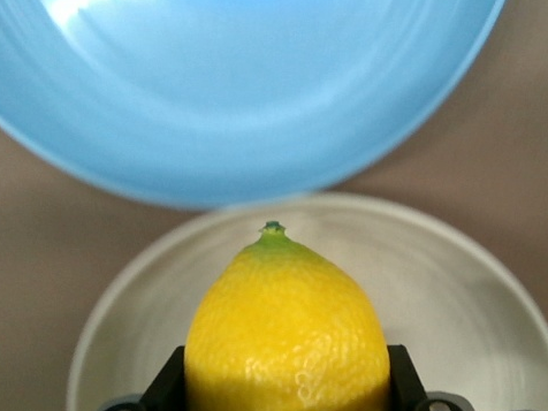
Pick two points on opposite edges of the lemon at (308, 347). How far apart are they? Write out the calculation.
Physical size ≈ 5.7 cm
Edge pixels: (185, 347), (386, 347)
Size in pixels = 386 - 185 = 201 px
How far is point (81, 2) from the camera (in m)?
0.161
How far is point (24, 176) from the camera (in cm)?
18.1
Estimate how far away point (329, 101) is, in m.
0.167
